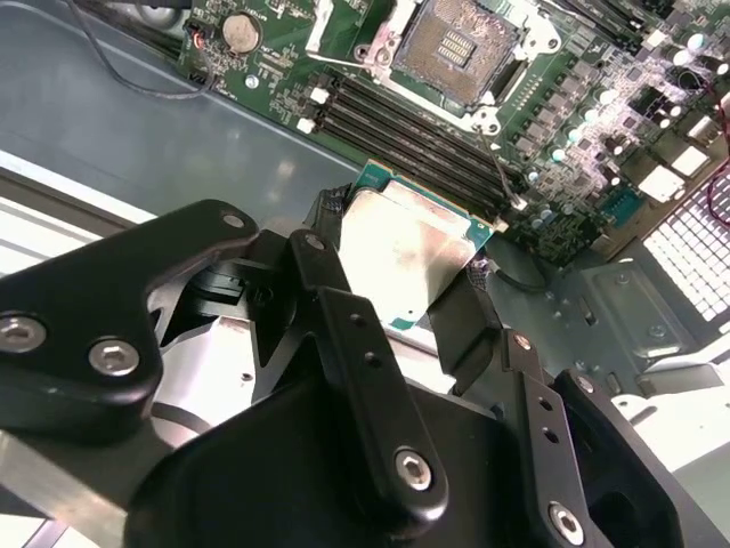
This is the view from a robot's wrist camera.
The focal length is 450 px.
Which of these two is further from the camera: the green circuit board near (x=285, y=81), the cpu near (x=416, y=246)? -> The green circuit board.
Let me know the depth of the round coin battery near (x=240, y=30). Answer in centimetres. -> 25.3cm.
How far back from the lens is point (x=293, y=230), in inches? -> 4.9in.
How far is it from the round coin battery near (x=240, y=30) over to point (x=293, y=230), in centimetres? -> 18.5cm.
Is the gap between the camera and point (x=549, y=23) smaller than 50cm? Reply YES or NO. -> YES.
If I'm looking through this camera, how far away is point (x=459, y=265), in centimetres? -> 14.7cm.
